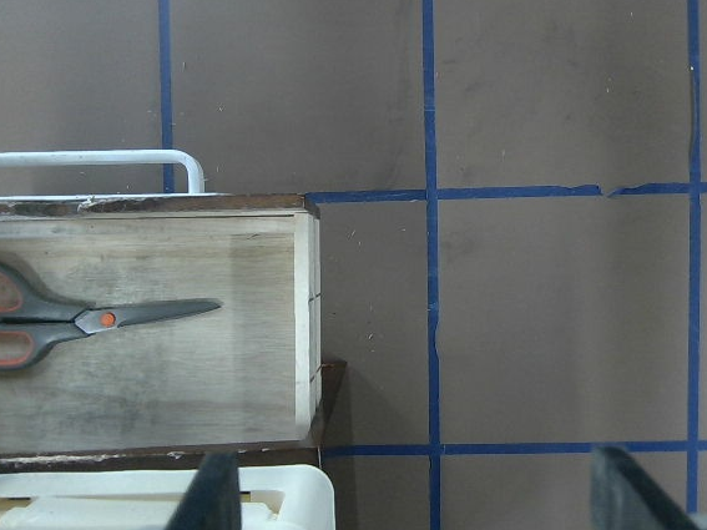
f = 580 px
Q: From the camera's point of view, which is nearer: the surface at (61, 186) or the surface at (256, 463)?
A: The surface at (256, 463).
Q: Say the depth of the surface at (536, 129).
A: Roughly 52.2 cm.
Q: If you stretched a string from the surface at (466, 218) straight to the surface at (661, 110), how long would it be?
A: Roughly 20.1 cm.
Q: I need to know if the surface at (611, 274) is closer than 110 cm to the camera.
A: Yes.
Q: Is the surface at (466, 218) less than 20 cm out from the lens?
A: No.
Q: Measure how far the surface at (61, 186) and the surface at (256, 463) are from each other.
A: Roughly 35.7 cm.
